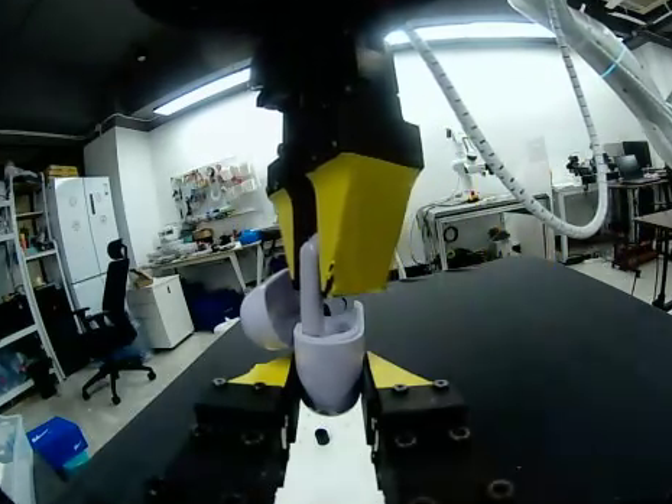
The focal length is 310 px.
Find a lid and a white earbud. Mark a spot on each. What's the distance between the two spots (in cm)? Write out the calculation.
Lid: pixel (262, 309), depth ≈ 10.9 cm
White earbud: pixel (312, 288), depth ≈ 9.3 cm
Offset in the image plane ≈ 2.3 cm
Depth offset = 10.9 - 9.3 = 1.6 cm
Straight-line distance = √(offset in the image plane² + depth offset²) = √(2.3² + 1.6²) = 2.8 cm
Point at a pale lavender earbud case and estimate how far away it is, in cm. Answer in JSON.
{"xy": [328, 367], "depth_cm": 9.4}
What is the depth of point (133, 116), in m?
3.00
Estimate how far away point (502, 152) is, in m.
2.69
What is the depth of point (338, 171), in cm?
7.1
